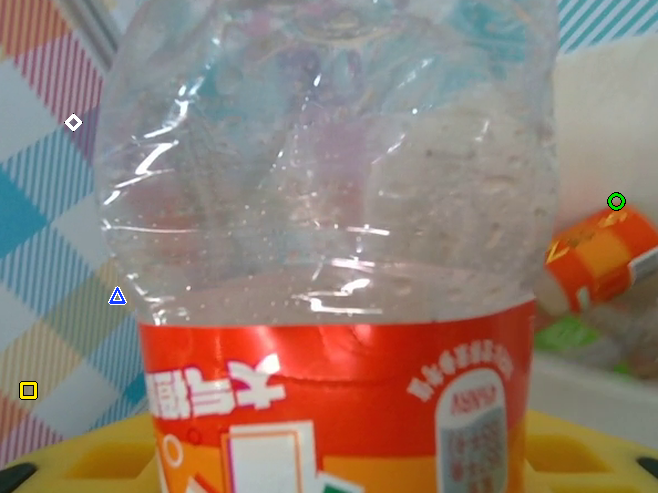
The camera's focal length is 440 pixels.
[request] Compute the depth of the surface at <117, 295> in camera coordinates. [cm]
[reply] 63.0 cm
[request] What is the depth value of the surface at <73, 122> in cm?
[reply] 56.0 cm
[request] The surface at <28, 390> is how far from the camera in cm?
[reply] 54.4 cm
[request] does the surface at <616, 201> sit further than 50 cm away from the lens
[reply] No
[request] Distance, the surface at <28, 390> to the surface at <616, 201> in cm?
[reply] 67.2 cm
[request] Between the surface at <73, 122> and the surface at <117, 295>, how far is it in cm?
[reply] 24.4 cm
